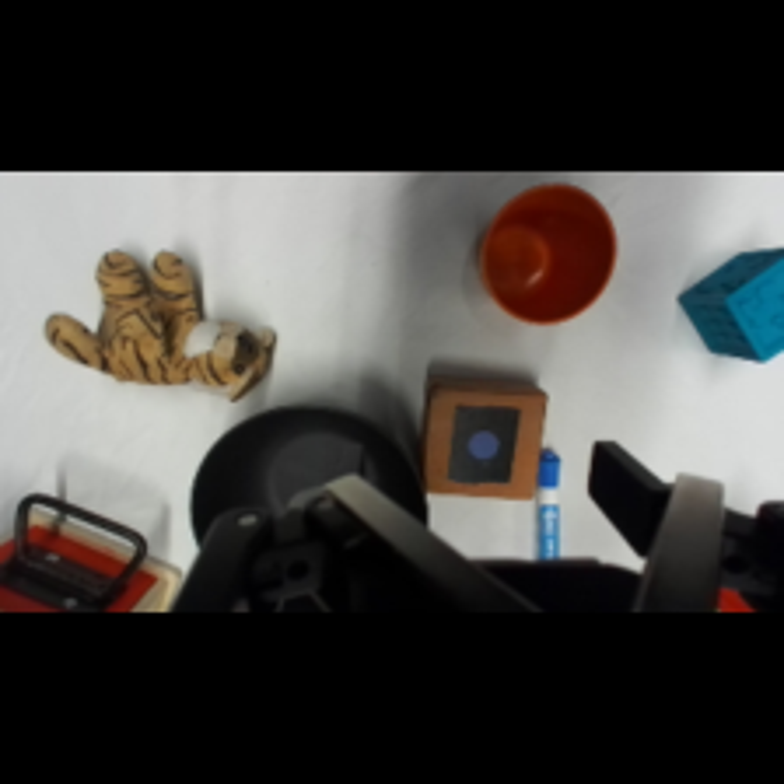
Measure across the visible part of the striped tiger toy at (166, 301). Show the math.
True size ≈ 9.0 cm
Endpoints: (152, 382), (175, 258)
Size in the image = sqrt((175 - 152)^2 + (382 - 258)^2) = 126 px
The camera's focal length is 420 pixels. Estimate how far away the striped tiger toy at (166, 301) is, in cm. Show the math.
Distance = focal length * true size / size in the image = 420 * 9.0 / 126 = 30.0 cm
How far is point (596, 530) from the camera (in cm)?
37.6
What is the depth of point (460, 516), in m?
0.38
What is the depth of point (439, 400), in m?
0.32
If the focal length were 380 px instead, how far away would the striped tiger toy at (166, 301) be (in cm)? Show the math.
Distance = focal length * true size / size in the image = 380 * 9.0 / 126 = 27.1 cm
